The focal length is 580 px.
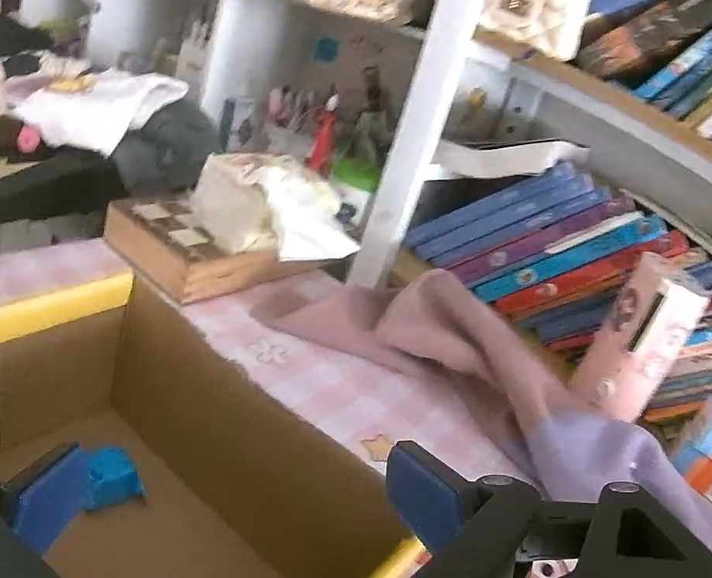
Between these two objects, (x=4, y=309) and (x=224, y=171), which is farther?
(x=224, y=171)

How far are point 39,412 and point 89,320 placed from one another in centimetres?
7.3

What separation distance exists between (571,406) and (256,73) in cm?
72.7

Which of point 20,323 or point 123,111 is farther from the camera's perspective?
point 123,111

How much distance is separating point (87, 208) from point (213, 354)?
1.636 feet

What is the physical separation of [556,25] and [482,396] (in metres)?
0.364

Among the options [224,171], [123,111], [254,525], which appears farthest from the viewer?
[123,111]

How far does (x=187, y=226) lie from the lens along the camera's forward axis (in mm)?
572

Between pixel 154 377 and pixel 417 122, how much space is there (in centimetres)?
38.7

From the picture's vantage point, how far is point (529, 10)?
1.670 ft

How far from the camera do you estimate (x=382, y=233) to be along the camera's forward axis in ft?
2.112

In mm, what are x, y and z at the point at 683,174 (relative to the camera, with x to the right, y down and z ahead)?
(421, -144, 639)

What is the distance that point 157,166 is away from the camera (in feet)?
2.342

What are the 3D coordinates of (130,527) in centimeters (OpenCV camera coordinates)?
(-13.0, 14.4, 30.7)

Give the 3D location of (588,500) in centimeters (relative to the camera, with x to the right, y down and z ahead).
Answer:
(20.4, 17.1, 43.9)

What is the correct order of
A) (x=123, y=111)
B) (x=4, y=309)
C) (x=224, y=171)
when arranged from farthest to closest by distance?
(x=123, y=111) > (x=224, y=171) > (x=4, y=309)

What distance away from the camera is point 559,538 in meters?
0.086

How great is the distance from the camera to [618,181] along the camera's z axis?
70.6 centimetres

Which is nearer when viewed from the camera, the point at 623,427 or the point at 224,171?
the point at 623,427

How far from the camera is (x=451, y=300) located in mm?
556

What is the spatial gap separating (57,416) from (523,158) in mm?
495

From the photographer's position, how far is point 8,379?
289mm

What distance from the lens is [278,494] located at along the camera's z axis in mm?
302
